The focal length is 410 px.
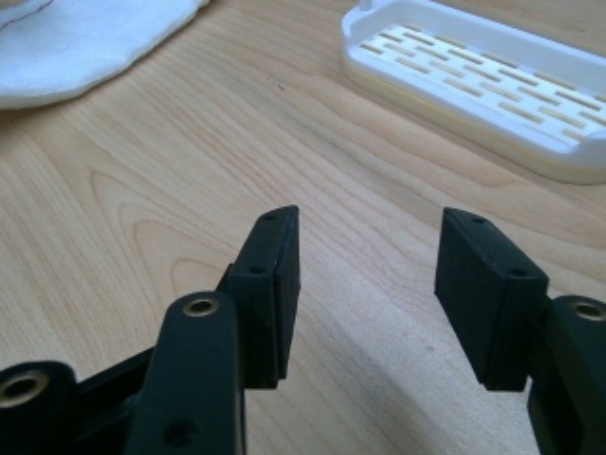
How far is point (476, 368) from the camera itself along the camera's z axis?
8.0 cm

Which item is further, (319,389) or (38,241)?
(38,241)

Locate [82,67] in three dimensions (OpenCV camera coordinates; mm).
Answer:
(-131, -96, 256)

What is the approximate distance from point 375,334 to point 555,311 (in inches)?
3.07

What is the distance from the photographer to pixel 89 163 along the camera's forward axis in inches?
8.23

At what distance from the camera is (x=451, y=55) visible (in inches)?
8.69

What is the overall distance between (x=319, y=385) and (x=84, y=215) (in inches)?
5.03

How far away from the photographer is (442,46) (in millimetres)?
227

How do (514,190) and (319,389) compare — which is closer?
(319,389)

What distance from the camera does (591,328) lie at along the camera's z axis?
0.060m

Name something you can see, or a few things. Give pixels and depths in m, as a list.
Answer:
- rack [504,90]: 0.197 m
- cloth [50,44]: 0.279 m

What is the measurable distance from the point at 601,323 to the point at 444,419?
0.233 feet

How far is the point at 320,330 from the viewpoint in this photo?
140 millimetres

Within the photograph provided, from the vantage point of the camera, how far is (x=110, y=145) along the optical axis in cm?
21.7

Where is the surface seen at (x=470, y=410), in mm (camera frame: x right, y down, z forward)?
(50, 55, 119)

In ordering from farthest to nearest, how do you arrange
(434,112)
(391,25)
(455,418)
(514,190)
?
(391,25) → (434,112) → (514,190) → (455,418)

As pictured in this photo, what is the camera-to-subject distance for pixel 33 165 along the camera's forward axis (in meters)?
0.212

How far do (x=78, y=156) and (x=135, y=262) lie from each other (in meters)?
0.081
